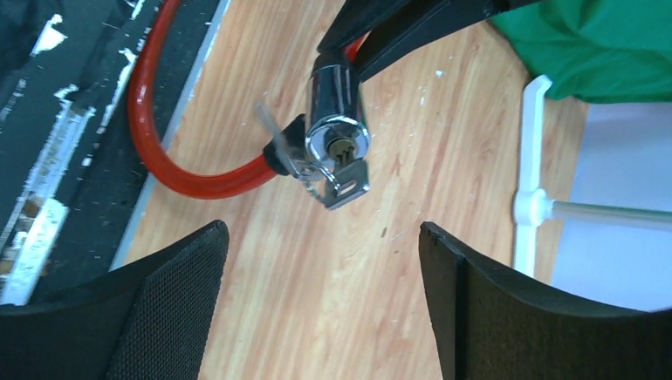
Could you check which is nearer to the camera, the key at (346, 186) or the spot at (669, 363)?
the spot at (669, 363)
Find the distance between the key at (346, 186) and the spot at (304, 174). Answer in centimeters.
About 2 cm, straight-line.
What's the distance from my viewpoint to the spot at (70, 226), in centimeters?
21 cm, roughly.
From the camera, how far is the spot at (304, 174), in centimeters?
About 14 cm from the camera.
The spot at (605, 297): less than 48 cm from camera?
no
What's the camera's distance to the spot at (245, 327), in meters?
0.27 m, roughly.
